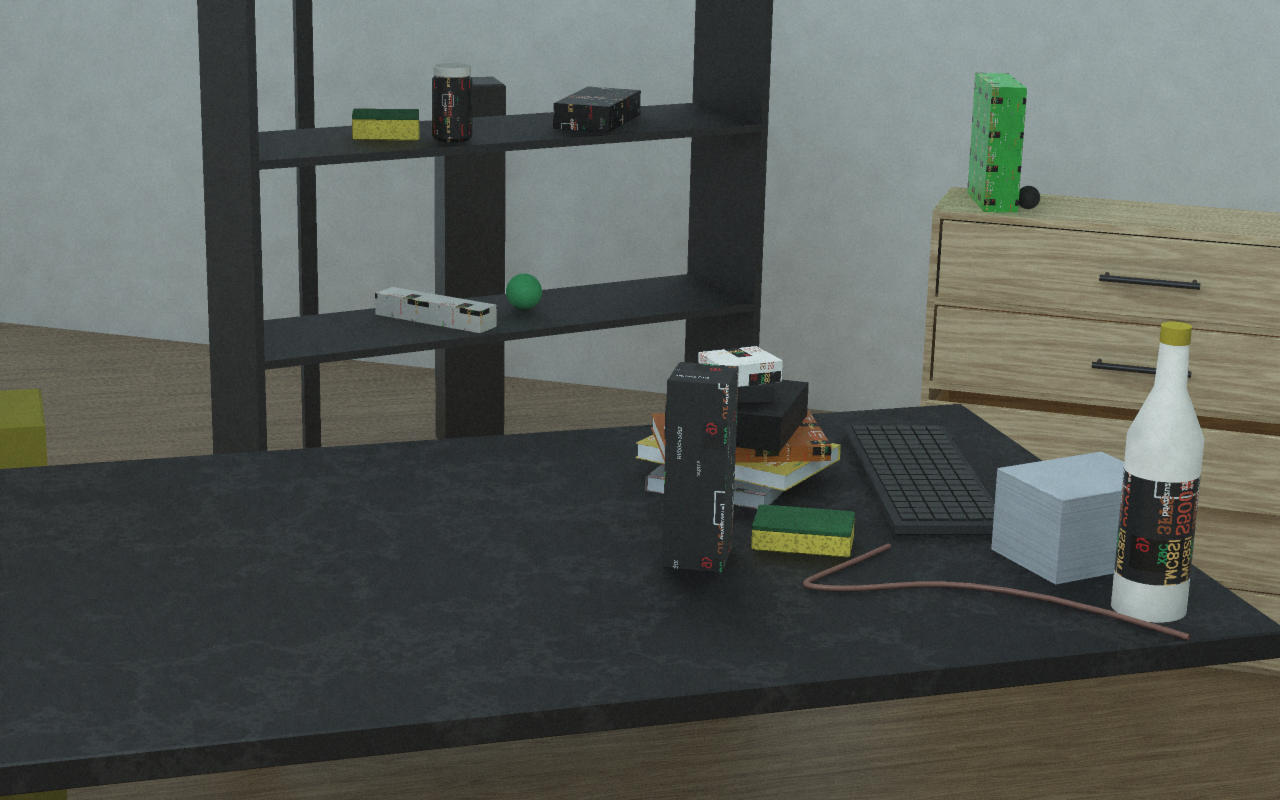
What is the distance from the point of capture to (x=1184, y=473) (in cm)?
216.9

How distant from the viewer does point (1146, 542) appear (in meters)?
2.193

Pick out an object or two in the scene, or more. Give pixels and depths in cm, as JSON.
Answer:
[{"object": "box", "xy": [749, 363], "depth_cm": 254.9}]

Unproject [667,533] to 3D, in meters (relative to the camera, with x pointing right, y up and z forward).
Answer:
(0.029, -0.141, 2.314)

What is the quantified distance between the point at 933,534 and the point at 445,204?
93.46 inches

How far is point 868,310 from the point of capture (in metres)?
5.053

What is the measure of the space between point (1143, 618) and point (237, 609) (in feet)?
2.997

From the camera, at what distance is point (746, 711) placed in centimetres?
204.7

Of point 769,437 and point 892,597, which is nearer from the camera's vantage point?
point 892,597

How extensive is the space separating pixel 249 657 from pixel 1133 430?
89.8 centimetres

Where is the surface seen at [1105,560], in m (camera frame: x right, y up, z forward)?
(0.496, -0.171, 2.328)

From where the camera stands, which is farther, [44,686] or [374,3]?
[374,3]

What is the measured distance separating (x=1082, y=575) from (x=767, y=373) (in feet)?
1.499

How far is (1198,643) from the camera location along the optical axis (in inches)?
85.56

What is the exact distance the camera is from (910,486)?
2.545 m

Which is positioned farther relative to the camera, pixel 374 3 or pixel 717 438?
pixel 374 3

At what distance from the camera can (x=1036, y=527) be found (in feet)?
7.619

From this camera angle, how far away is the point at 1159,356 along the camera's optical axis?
2169 mm
